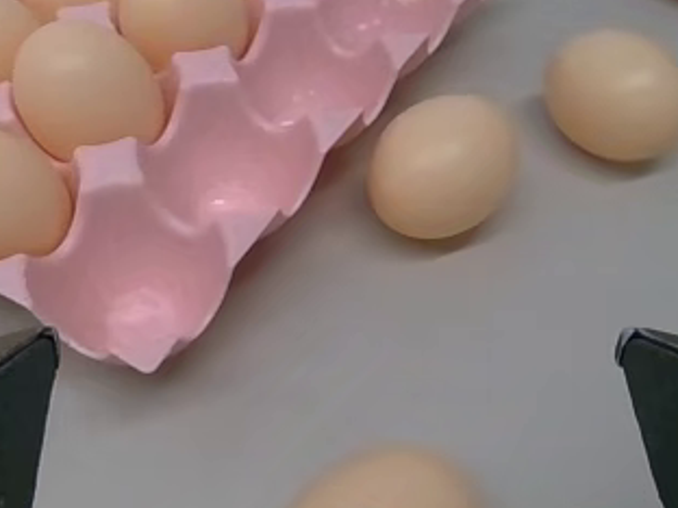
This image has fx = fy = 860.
Prompt: How far do you reckon the spot at pixel (218,383) is from the spot at pixel (281,127)?
Options: 74 mm | 107 mm | 154 mm
Response: 74 mm

Prompt: How far do you reckon the spot at pixel (237,396) is from the spot at pixel (59,276)?
Options: 181 mm | 27 mm | 51 mm | 96 mm
Response: 51 mm

Prompt: How far do you reckon the spot at pixel (548,294) is from the spot at pixel (224,404)?
Options: 50 mm | 90 mm
Response: 90 mm

Prompt: Tell me the distance from the viewpoint to the spot at pixel (548,294).
Options: 55 mm | 230 mm | 113 mm
Response: 230 mm

Prompt: what is distance of the spot at pixel (431,402) to the camera
Options: 95 mm | 204 mm
Response: 204 mm

Prompt: I need the depth offset of the spot at pixel (281,127) relative to the spot at pixel (218,383), please.
Options: 46 mm | 33 mm
Response: 33 mm

Prompt: distance camera the spot at pixel (237,396)
Options: 877 mm | 201 mm | 420 mm | 1833 mm
Response: 201 mm

Prompt: Let me know the depth of the spot at pixel (224,404).
Options: 381 mm | 199 mm
Response: 199 mm

